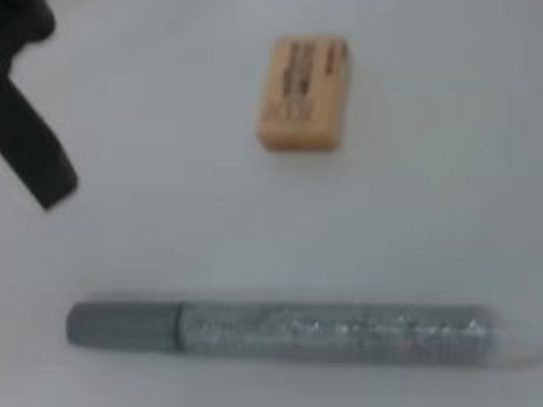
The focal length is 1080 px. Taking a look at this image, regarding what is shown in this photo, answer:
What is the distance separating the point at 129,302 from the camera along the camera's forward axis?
0.971 ft

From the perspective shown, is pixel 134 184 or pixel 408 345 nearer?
pixel 408 345

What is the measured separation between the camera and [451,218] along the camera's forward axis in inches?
11.24

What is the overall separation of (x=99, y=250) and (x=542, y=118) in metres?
0.13

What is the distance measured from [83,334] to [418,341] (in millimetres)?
91

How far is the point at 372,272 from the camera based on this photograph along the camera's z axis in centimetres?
28.6

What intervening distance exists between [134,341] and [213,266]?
0.098 ft

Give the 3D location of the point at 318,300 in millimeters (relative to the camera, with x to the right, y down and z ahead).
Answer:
(12, 26, 287)

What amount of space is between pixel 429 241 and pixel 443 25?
0.225ft

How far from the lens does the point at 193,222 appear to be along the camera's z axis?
0.31m

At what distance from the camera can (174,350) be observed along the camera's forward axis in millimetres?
287

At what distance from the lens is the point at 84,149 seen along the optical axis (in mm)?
333

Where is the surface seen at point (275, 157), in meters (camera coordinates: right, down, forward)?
(0.001, -0.013, 0.311)

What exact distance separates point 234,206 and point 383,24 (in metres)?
0.07

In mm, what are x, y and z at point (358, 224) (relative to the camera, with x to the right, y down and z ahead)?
(23, 6, 294)

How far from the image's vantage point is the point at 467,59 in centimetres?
30.5

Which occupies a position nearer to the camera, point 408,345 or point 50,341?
point 408,345

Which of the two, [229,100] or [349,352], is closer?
[349,352]

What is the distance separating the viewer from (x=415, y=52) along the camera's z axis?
31.2 centimetres

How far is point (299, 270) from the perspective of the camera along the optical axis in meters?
0.29

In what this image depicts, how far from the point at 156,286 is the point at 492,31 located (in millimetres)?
119
